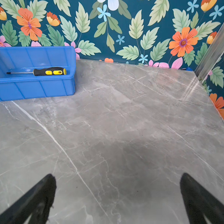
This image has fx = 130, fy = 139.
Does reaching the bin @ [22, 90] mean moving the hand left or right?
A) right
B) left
B)
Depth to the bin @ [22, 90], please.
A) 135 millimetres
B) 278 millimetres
B)
